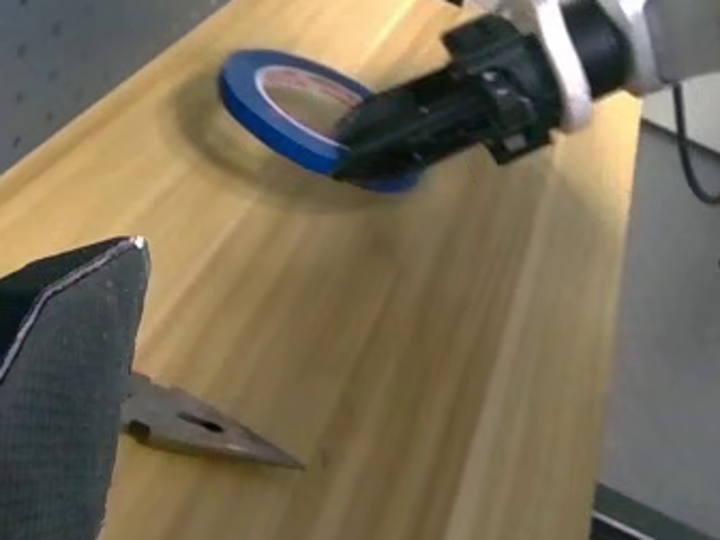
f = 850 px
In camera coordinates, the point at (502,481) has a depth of 13.1 in.
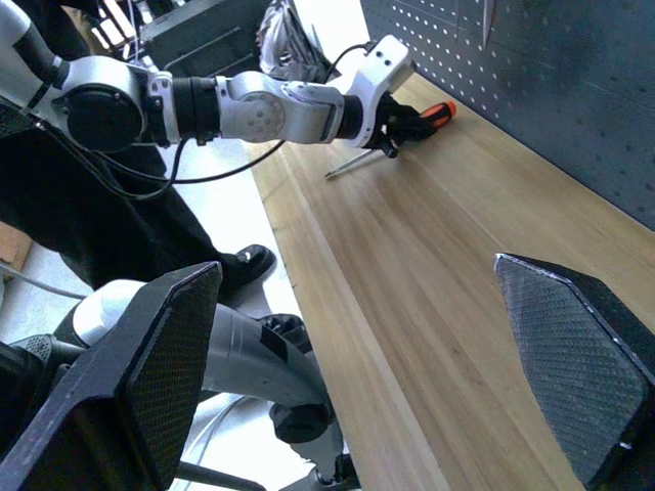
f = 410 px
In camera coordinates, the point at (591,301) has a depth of 2.7 in.
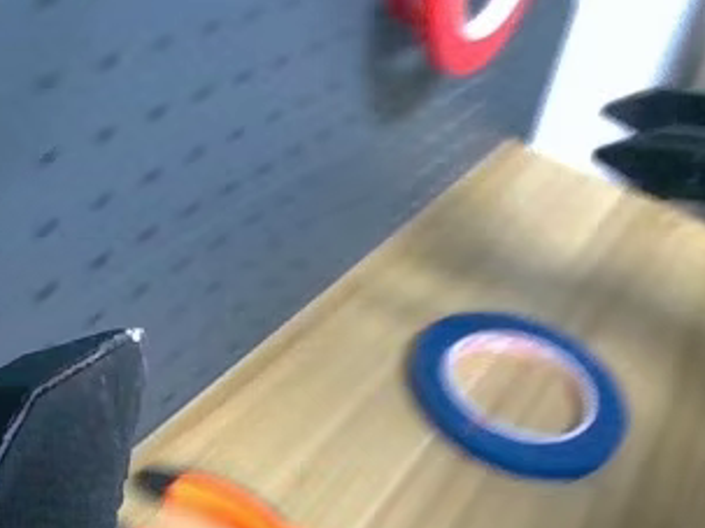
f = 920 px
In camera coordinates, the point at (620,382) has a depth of 18.7 in.
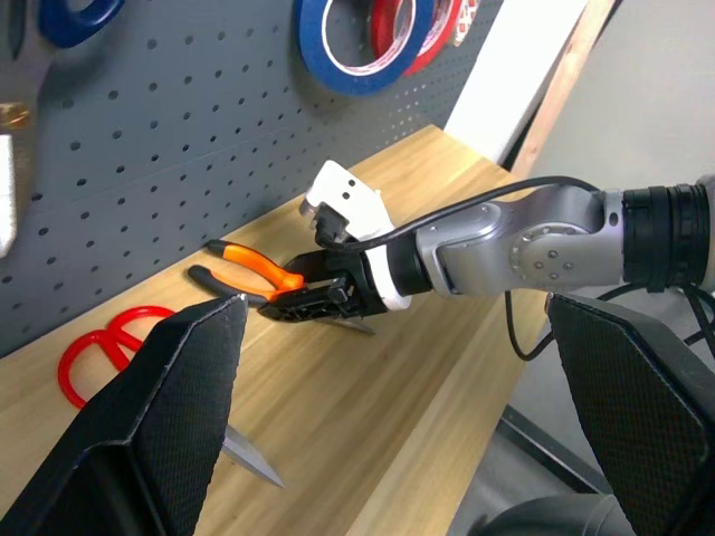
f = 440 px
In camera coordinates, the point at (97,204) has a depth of 11.2 in.
